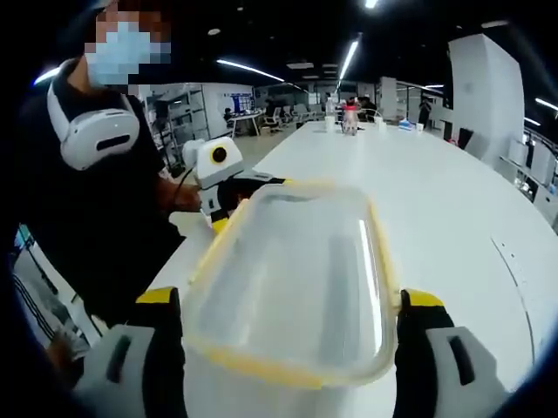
Along the camera's viewing axis, the white desk @ x=436, y=201 is 307 millimetres out.
The distance between the lens and point x=179, y=111 is 3298 millimetres.
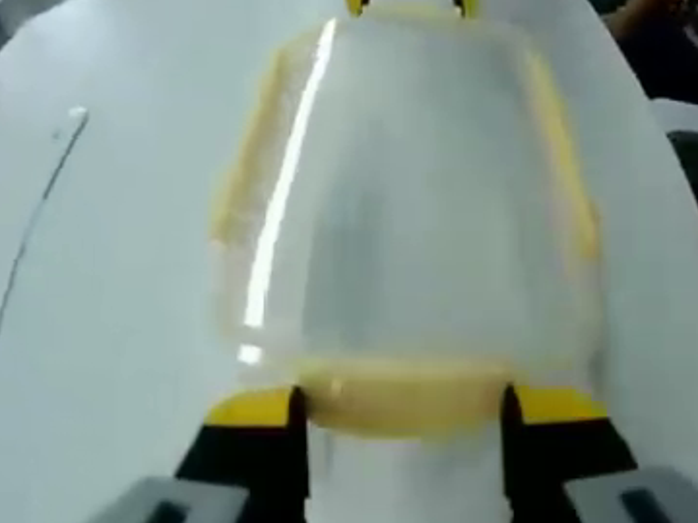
Along the camera's viewing axis, the yellow latch @ x=406, y=399 is 118 millimetres out.
The distance between the lens and the white table @ x=63, y=239 is 293 millimetres.
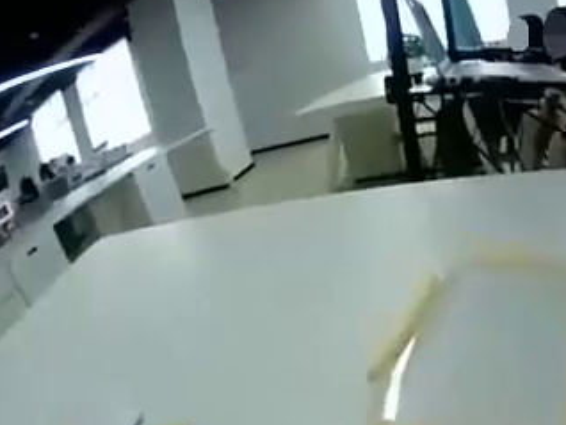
Along the camera's viewing axis, the broad white worktop @ x=235, y=349 is 335 millimetres out.
The distance between the lens and the storage box @ x=493, y=388 is 192 millimetres.
